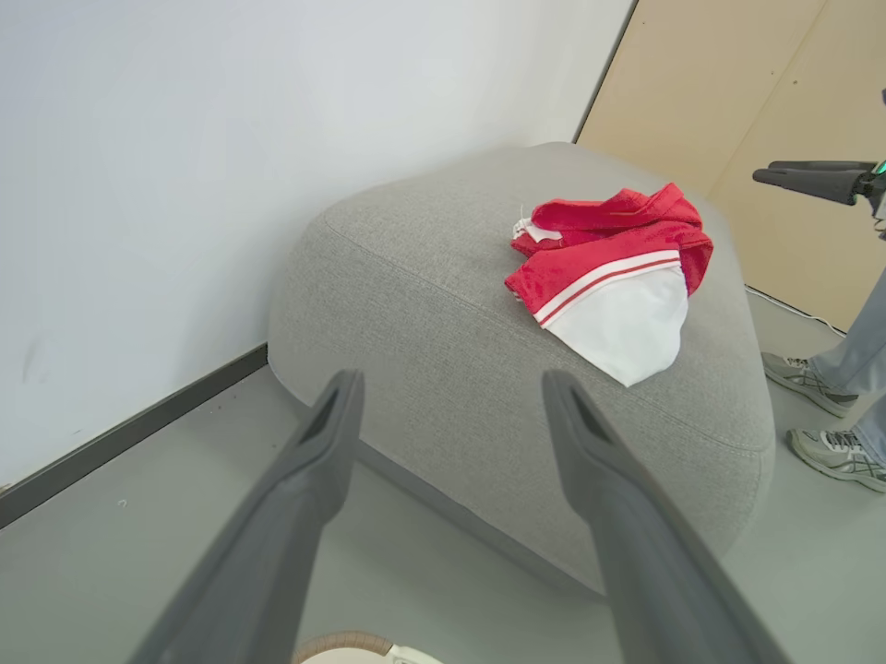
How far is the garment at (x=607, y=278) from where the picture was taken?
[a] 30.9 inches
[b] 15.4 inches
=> [b]
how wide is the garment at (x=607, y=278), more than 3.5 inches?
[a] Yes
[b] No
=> [a]
